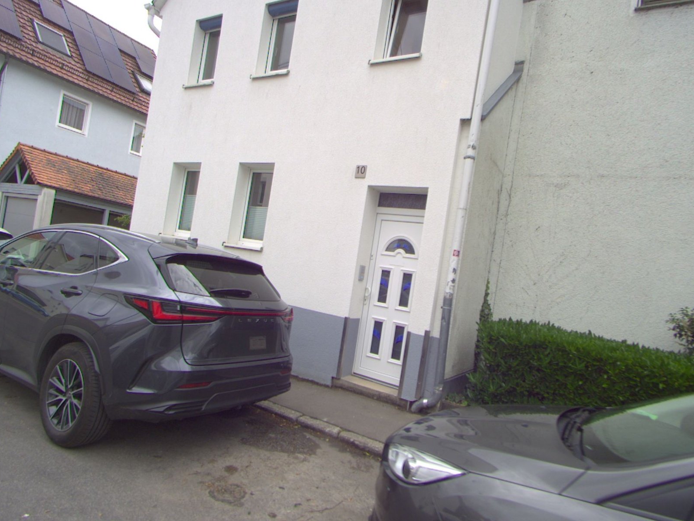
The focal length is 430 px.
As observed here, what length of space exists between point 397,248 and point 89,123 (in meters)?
18.7

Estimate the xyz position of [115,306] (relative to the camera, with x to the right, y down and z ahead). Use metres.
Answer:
(-1.67, 0.32, 3.18)

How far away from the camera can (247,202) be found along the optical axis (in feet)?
22.8

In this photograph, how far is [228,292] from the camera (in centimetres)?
343

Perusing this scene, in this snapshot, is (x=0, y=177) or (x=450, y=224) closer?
(x=450, y=224)

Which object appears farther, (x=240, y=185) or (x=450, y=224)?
(x=240, y=185)

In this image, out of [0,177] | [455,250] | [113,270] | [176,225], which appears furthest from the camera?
[0,177]

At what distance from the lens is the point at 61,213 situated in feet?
53.2

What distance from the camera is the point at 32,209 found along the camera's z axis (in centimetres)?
1355

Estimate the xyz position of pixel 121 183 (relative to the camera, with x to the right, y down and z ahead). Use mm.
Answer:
(-8082, -2650, 15874)

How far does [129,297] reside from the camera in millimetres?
3147

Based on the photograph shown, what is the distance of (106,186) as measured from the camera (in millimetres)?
15018

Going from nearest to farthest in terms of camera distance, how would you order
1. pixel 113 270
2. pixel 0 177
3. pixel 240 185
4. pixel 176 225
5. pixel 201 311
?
1. pixel 201 311
2. pixel 113 270
3. pixel 240 185
4. pixel 176 225
5. pixel 0 177

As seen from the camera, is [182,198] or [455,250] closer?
[455,250]

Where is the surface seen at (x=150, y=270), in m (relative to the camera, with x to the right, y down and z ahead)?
(-1.46, 0.07, 3.26)

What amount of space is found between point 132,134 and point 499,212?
64.9ft

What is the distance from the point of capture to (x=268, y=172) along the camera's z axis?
22.0 ft

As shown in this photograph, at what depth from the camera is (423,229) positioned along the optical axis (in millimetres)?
5364

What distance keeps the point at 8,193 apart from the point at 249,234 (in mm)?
11763

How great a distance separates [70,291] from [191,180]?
4.93m

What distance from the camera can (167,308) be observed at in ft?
10.1

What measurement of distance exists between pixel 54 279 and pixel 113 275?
753 mm

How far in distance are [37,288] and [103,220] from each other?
51.0 ft
